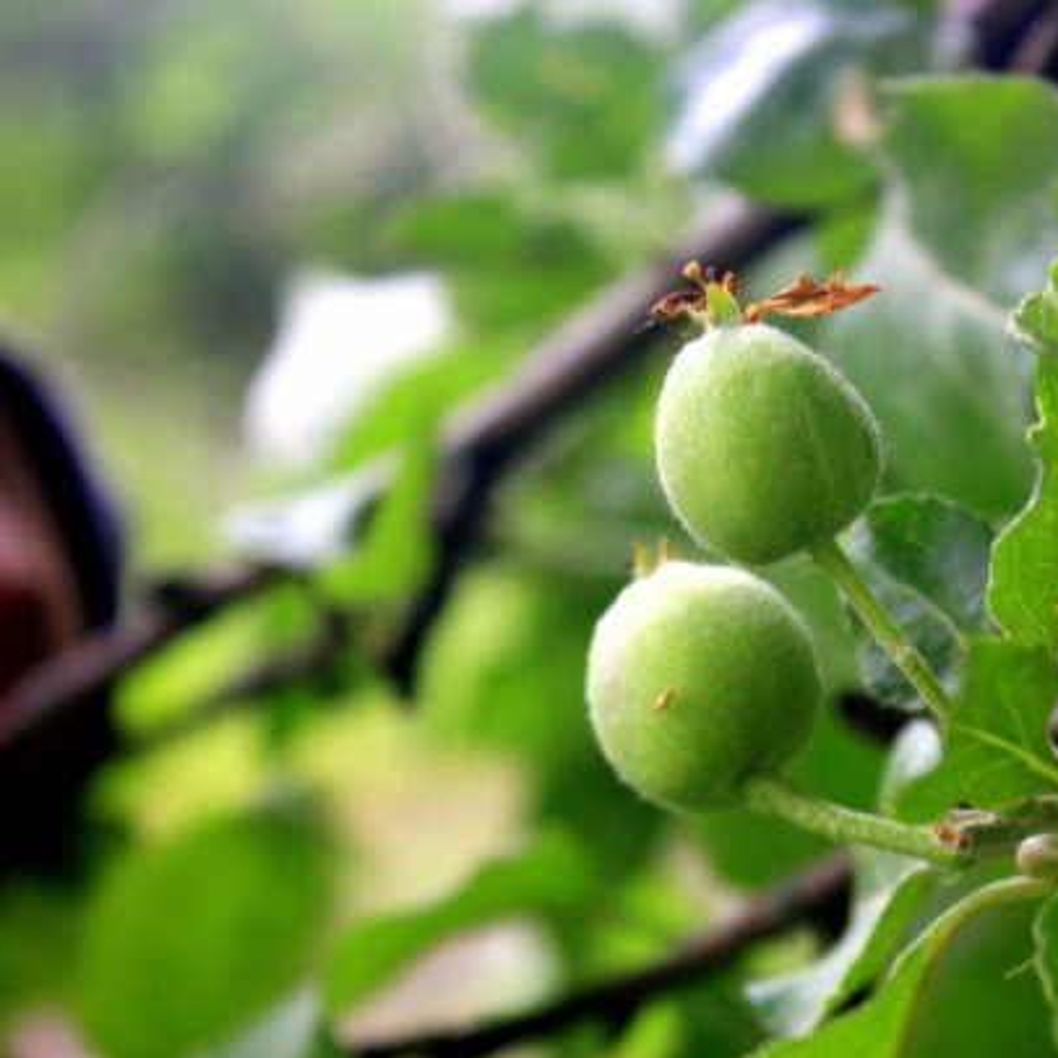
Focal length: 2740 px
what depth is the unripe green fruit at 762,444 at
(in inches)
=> ~9.9 inches
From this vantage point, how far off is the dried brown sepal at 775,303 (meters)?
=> ~0.269 meters
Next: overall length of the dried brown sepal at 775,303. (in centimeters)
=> ~2.2 centimeters
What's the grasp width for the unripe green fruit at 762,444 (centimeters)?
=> ~2.2 centimeters
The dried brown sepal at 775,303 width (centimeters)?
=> ~0.5 centimeters
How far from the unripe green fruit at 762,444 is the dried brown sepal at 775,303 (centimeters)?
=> ~2.4 centimeters
